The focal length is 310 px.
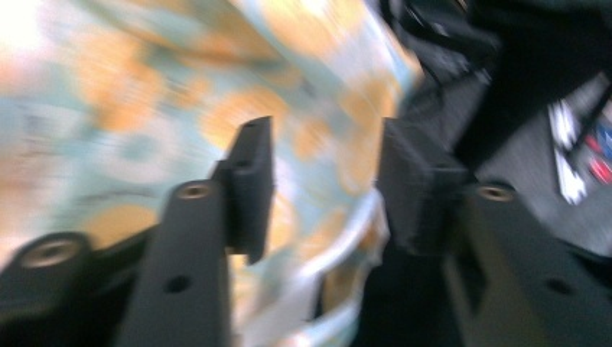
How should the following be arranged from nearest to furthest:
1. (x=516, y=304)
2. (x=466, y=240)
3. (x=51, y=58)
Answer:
(x=516, y=304)
(x=466, y=240)
(x=51, y=58)

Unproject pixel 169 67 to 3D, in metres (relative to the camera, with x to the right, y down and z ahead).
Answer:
(-0.082, -0.064, 0.188)

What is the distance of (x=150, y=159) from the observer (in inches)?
7.09

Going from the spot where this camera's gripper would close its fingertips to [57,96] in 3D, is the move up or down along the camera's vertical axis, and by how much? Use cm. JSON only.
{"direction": "up", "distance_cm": 3.7}

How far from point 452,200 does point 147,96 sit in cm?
17.5

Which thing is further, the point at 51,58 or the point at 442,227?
the point at 51,58

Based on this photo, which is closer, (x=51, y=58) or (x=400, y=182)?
(x=400, y=182)

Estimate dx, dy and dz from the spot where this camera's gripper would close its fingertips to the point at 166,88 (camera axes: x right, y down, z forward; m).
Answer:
(-0.089, -0.046, 0.080)

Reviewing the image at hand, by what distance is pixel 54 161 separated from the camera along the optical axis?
16.2 cm

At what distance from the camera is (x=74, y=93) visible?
169 mm

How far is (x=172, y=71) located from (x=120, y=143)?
0.052 m

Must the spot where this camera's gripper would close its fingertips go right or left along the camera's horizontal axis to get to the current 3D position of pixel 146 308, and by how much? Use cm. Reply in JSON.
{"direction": "left", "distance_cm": 3.1}

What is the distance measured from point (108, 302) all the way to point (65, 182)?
0.135 metres

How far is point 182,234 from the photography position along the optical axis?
6.7cm

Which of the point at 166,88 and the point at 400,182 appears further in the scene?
the point at 166,88

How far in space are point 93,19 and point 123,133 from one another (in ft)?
0.211

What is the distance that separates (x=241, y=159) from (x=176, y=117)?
4.75 inches

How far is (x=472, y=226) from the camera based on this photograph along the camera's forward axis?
7.1cm

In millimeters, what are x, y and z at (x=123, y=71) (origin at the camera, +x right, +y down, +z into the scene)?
(-105, -59, 179)

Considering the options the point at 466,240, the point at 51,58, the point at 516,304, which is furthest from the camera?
the point at 51,58

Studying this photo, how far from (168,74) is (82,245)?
0.151 metres

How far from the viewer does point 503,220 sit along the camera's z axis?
2.66 inches

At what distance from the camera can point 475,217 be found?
2.78 inches

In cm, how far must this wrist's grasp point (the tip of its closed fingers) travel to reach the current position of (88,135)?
14.1

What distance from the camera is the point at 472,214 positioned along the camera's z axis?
0.237 feet

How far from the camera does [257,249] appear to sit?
0.298 feet

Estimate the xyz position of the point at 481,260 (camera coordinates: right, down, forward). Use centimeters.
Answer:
(3.6, 1.8, 6.5)
